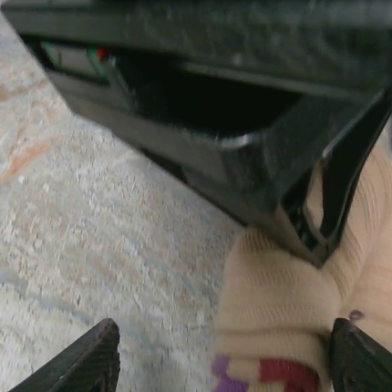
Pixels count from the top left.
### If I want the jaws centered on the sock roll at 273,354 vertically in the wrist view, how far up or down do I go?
0.6 cm down

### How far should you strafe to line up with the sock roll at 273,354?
1.3 cm right

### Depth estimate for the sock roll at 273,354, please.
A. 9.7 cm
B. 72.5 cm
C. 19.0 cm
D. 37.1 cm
A. 9.7 cm

